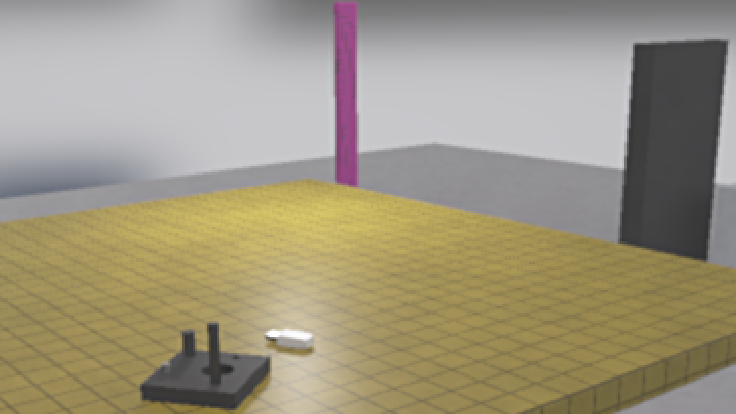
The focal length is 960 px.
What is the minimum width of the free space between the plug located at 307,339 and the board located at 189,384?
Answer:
About 54 millimetres
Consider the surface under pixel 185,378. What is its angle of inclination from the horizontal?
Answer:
About 1 deg
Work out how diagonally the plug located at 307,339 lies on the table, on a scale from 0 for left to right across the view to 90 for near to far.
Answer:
About 25 deg
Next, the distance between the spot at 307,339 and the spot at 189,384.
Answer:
About 132 millimetres
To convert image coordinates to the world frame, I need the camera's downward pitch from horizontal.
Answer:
About 11 deg
